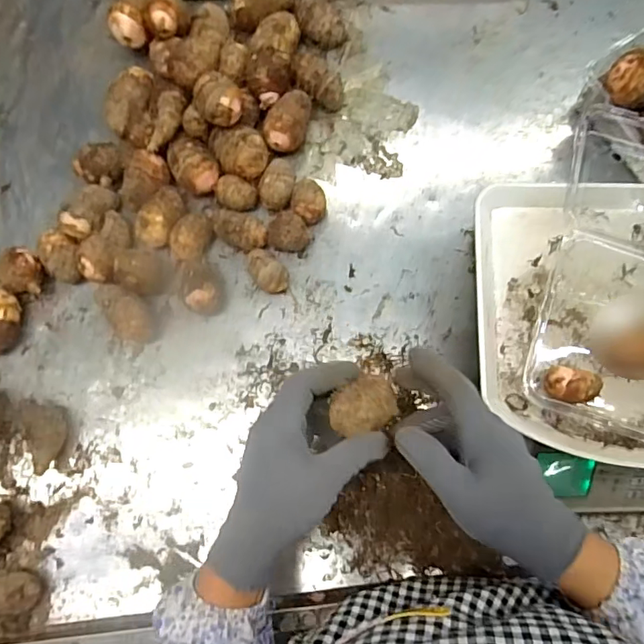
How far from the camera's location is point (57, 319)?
0.57 metres

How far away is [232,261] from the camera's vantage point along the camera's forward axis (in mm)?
569

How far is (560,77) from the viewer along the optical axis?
615 mm

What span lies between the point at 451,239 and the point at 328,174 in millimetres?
153

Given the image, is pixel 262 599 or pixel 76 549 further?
pixel 76 549

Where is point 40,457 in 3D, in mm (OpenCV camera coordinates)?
(-270, 134, 506)

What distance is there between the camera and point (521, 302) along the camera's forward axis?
42.8 centimetres

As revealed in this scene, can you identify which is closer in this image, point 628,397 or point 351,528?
point 628,397

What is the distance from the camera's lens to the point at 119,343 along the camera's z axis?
55.9cm

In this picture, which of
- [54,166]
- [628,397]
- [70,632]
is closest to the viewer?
[628,397]

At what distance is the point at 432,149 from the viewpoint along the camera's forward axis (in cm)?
59.7

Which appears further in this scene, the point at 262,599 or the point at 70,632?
the point at 70,632

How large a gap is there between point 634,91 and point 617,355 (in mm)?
284

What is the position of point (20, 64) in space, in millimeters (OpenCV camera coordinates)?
(-337, -284, 650)

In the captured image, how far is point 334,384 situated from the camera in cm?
35.8

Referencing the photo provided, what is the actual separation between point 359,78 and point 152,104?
8.93 inches

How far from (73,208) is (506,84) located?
490 millimetres

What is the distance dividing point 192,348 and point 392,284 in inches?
8.70

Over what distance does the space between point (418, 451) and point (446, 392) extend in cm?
4.3

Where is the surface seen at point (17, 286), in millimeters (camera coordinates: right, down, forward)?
(-302, -31, 549)

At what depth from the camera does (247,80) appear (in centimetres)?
58.0

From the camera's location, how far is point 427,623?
0.28 meters

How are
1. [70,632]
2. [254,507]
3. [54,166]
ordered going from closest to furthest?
[254,507] < [70,632] < [54,166]
